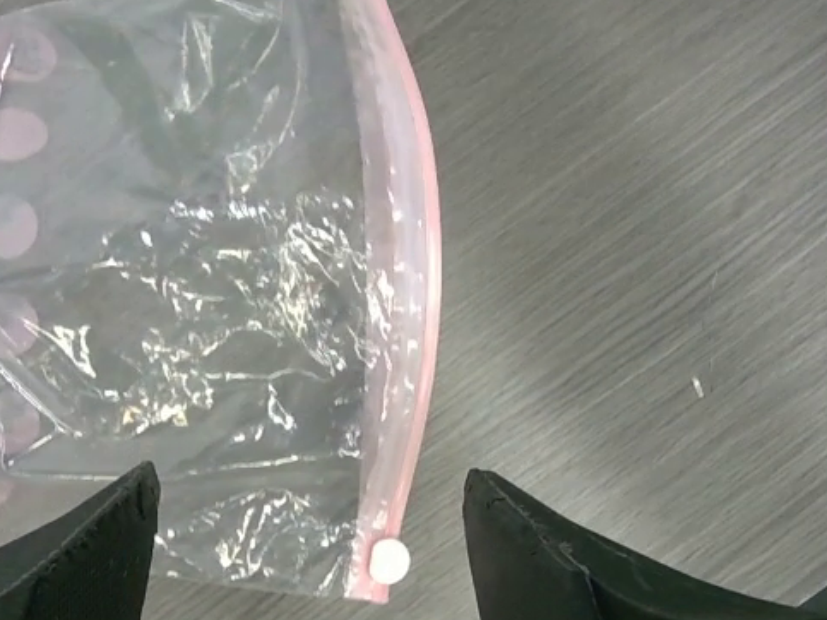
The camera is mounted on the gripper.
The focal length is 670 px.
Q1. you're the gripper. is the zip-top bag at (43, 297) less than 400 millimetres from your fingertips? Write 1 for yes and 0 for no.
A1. 1

